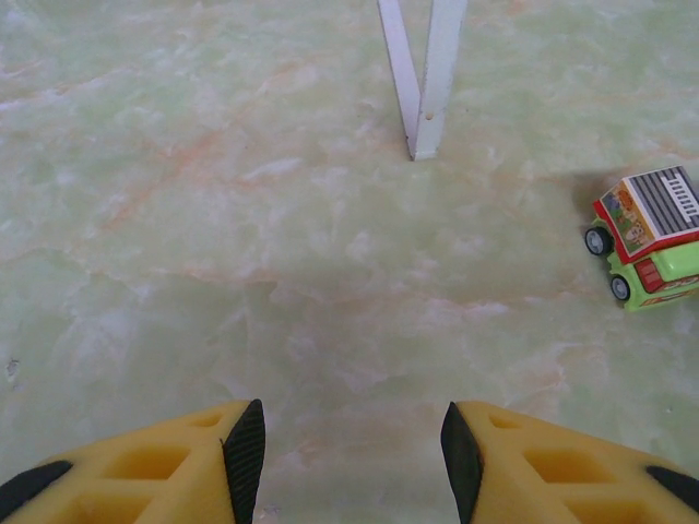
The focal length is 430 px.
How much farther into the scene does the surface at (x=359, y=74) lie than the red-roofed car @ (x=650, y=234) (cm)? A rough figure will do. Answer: 8 centimeters.
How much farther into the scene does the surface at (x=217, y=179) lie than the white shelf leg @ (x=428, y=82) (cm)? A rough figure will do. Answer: 5 centimeters.
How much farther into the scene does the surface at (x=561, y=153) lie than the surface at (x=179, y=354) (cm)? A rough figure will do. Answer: 3 centimeters.
